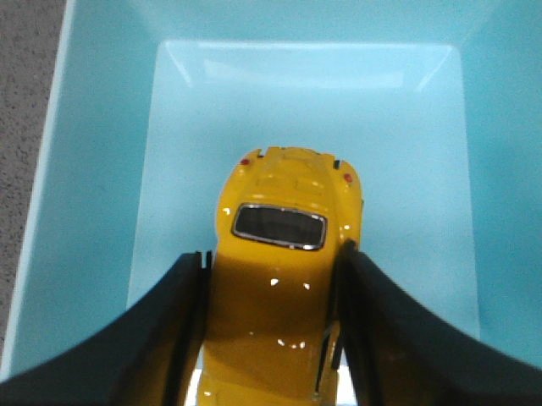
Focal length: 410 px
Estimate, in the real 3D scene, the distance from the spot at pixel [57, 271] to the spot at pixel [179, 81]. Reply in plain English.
roughly 6.5 inches

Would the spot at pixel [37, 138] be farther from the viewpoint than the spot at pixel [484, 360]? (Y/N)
Y

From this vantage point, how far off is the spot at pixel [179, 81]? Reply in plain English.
Roughly 11.9 inches from the viewpoint.

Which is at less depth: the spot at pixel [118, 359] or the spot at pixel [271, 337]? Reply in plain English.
Pretty sure it's the spot at pixel [118, 359].

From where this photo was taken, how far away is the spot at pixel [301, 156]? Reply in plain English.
Around 5.1 inches.

